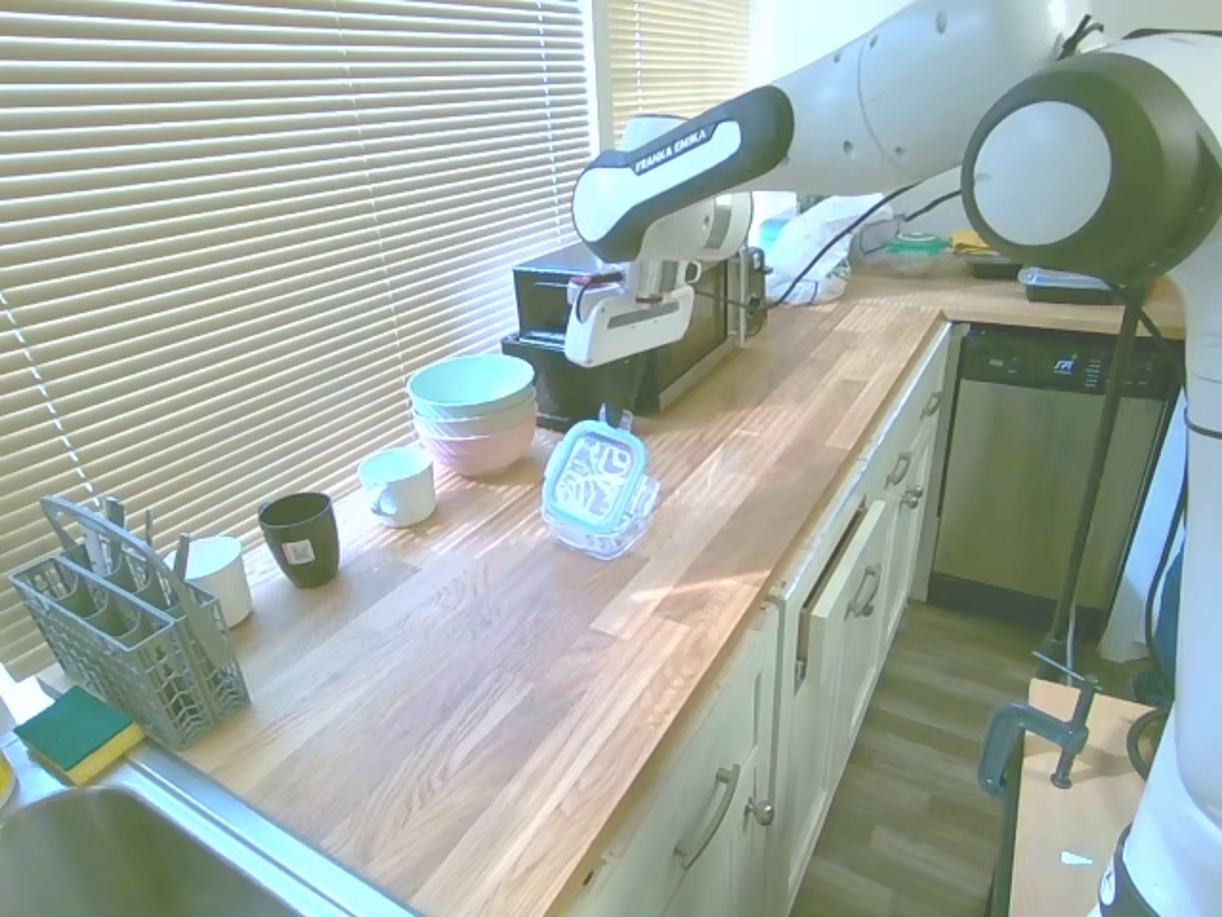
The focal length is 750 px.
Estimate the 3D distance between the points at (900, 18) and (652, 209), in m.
0.223
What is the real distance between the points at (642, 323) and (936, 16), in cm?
45.7
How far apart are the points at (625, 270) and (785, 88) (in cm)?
30.3
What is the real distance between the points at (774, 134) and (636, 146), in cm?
26.0
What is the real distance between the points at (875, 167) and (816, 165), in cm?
4.0
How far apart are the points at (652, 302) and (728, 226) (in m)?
0.149
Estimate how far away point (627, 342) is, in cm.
84.9
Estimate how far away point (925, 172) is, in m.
0.508
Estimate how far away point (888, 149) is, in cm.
49.5
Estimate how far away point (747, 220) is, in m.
0.717
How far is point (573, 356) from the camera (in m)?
0.808
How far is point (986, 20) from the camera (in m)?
0.419
